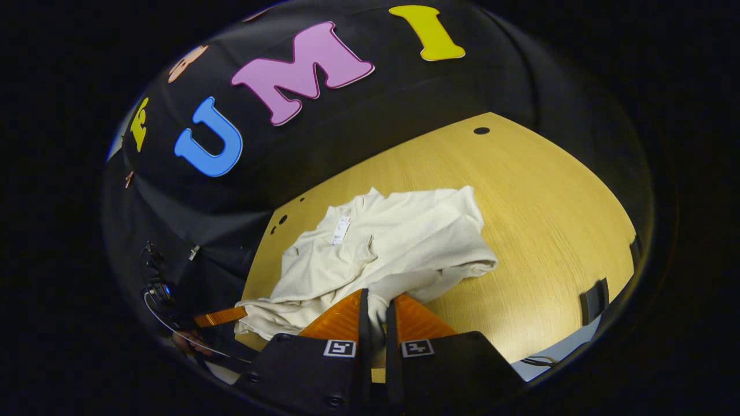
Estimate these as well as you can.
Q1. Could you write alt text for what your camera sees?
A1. A gripper with orange fingers reaches toward a rumpled garment on a wooden table, with colourful letters on a black backdrop behind it.

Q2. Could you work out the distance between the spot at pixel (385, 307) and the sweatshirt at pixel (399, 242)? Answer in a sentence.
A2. The segment joining the spot at pixel (385, 307) and the sweatshirt at pixel (399, 242) has a length of 24.7 centimeters.

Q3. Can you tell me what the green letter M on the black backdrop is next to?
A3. The letter M is pink or purple rather than green, and it's between the U and the I.

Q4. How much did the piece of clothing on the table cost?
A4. I can't tell its price from the photo.

